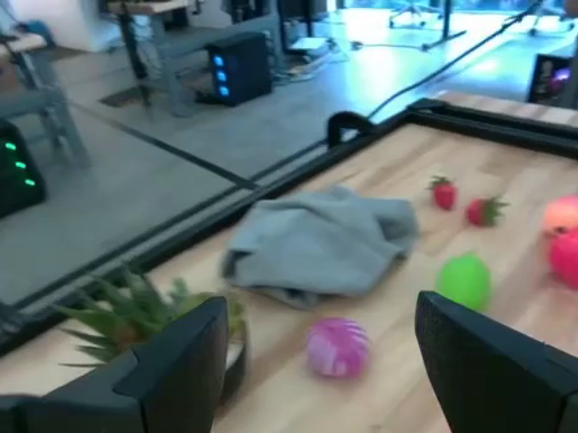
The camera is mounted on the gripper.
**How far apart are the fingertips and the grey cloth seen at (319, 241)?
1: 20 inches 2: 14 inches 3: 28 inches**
2: 14 inches

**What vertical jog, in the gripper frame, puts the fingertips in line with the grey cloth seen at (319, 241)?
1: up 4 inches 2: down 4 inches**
2: down 4 inches

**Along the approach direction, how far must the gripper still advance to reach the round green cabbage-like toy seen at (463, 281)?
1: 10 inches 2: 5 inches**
1: 10 inches

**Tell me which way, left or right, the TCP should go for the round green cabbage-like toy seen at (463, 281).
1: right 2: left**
1: right

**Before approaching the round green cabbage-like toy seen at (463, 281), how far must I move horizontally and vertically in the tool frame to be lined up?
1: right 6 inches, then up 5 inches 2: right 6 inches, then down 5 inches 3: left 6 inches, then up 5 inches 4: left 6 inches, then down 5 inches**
2: right 6 inches, then down 5 inches

